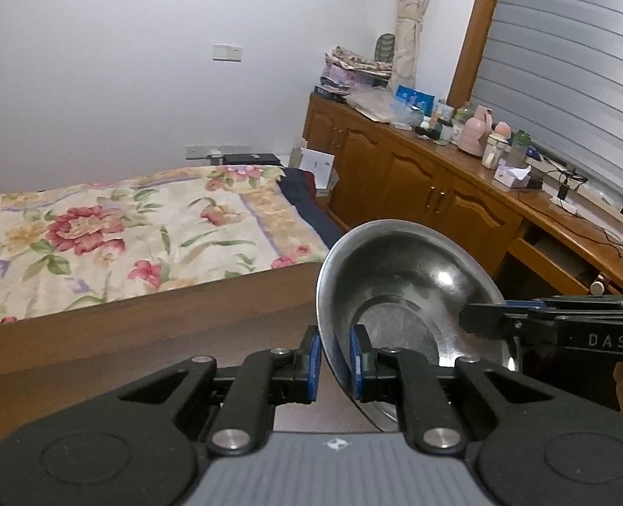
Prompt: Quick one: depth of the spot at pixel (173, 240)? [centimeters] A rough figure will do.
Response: 95 cm.

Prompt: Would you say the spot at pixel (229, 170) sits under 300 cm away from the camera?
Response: Yes.

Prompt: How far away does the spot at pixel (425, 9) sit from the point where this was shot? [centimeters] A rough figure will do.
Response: 163 cm.

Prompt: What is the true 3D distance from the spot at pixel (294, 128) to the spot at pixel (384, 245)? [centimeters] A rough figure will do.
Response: 211 cm.

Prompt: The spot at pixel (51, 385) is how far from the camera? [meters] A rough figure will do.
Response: 0.26 m.

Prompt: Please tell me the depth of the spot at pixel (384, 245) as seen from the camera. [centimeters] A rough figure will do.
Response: 21 cm.

